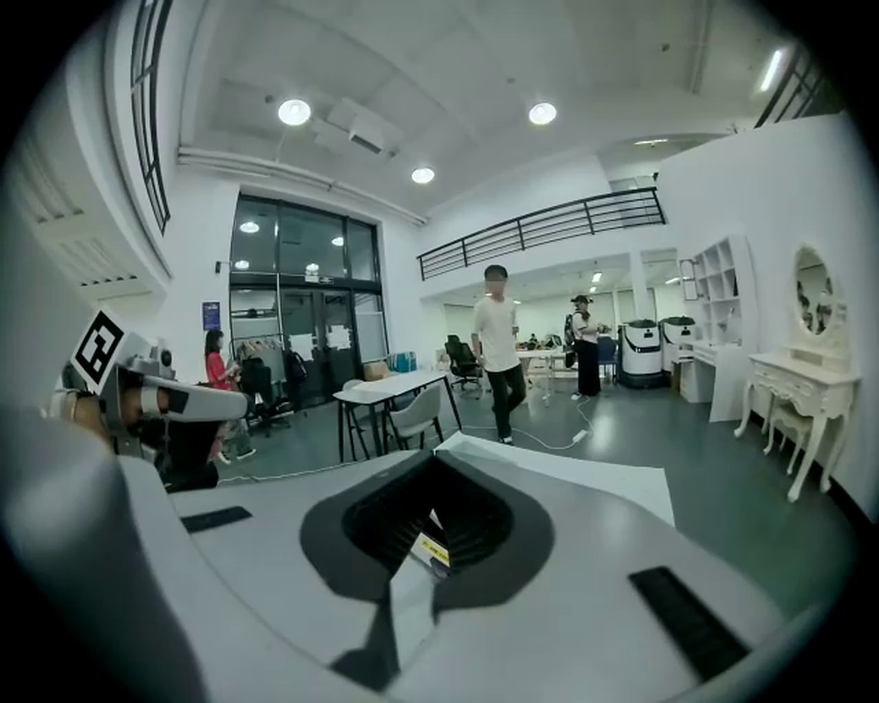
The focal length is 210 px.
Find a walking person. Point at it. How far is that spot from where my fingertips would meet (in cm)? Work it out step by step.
Where the fingertips would meet: at (425, 448), depth ≈ 10.7 cm
Walking person: at (497, 345), depth ≈ 193.0 cm
Ahead = object depth - fingertip depth = 193.0 - 10.7 = 182.3 cm
Right of the fingertips ≈ 57.6 cm
Down from the fingertips ≈ -10.6 cm
Distance = √(ahead² + right² + down²) = √(182.3² + 57.6² + (-10.6)²) = 191.5 cm
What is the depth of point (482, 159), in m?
4.024
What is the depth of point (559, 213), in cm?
373.6
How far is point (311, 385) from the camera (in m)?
4.135
